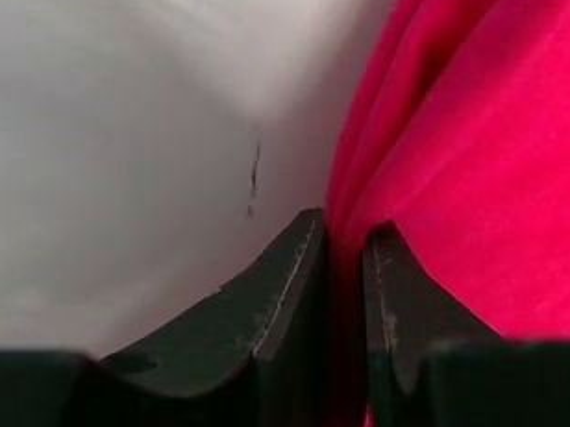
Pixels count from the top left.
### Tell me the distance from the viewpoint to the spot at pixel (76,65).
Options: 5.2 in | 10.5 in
5.2 in

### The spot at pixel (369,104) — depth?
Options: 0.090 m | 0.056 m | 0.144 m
0.144 m

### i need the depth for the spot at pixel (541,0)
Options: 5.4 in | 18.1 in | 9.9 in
5.4 in

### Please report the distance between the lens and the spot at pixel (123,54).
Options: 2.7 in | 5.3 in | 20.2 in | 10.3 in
5.3 in

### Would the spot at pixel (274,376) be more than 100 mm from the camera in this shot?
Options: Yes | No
No

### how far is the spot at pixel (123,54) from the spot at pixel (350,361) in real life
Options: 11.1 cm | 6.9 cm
6.9 cm

